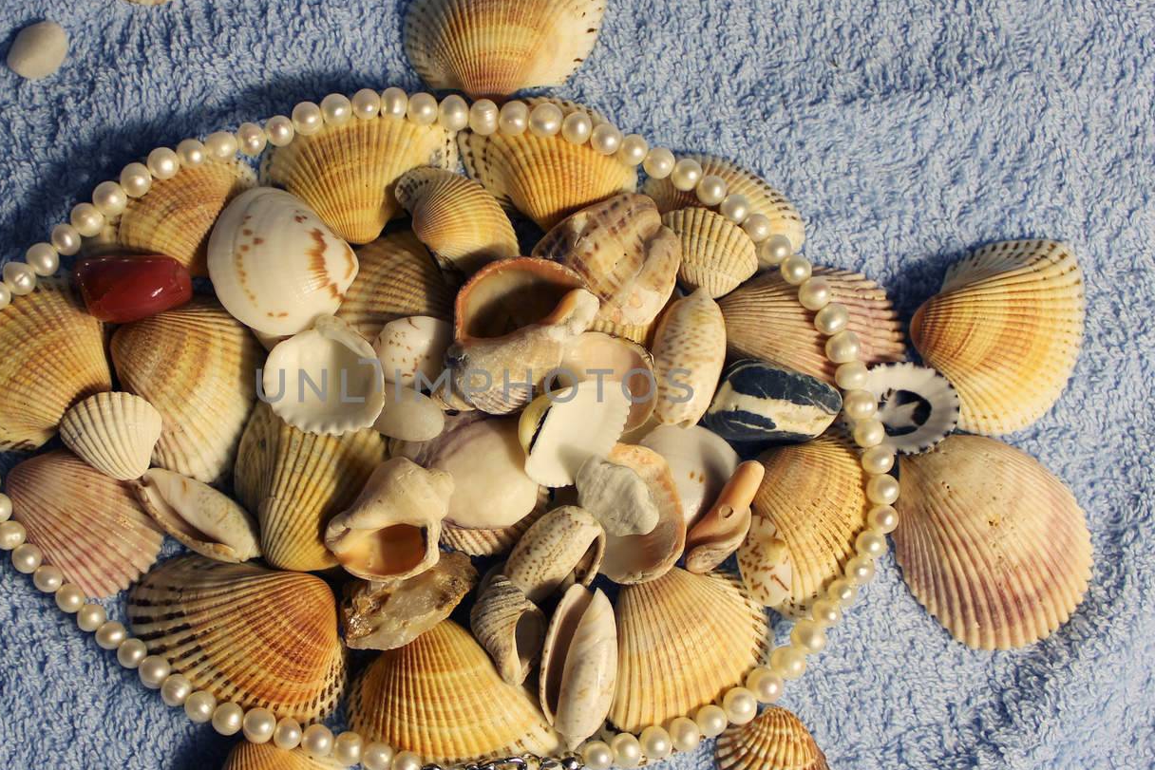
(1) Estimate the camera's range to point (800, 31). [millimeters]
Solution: In this image, the depth of point (800, 31) is roughly 335mm.
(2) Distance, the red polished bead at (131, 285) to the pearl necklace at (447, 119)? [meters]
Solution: From the red polished bead at (131, 285) to the pearl necklace at (447, 119) it is 0.062m.
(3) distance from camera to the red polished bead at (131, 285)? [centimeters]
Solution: The red polished bead at (131, 285) appears at a camera distance of 31.6cm.
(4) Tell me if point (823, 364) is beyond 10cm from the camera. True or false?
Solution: true
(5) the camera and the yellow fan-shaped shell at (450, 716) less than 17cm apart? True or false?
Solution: false
